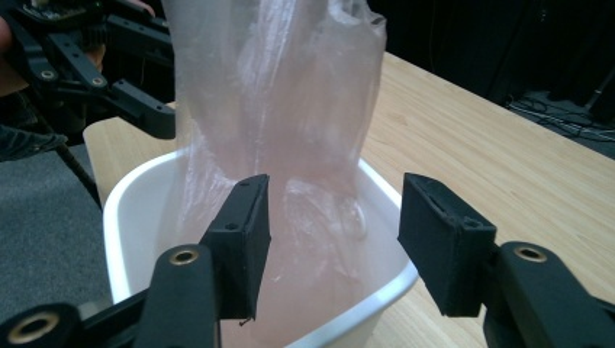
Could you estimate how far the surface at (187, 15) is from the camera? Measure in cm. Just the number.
13.7

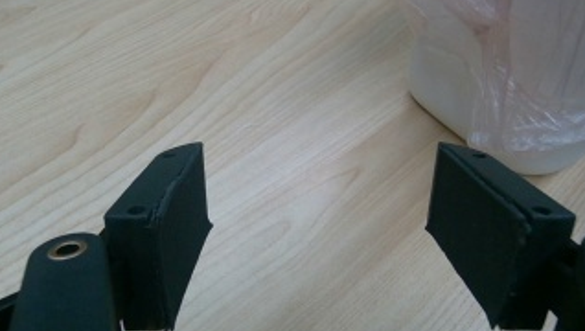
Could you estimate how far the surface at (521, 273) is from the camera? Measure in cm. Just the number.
7.5

